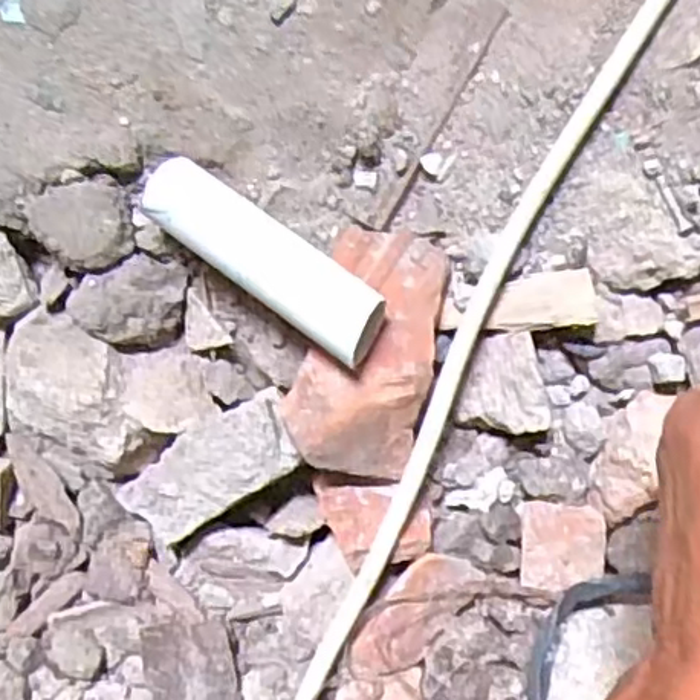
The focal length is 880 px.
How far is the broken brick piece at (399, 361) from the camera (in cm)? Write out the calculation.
Endpoints: (406, 233), (332, 471)
Physical size: about 11.0 cm
Size in the image = sqrt((406 - 332)^2 + (471 - 233)^2) = 249 px
Depth = focal length * physical size / size in the image = 880 * 11.0 / 249 = 38.9 cm
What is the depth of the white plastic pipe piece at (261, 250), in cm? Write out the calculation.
Endpoints: (151, 171), (375, 339)
Physical size: about 12.2 cm
Size in the image = sqrt((375 - 151)^2 + (339 - 171)^2) = 280 px
Depth = focal length * physical size / size in the image = 880 * 12.2 / 280 = 38.3 cm
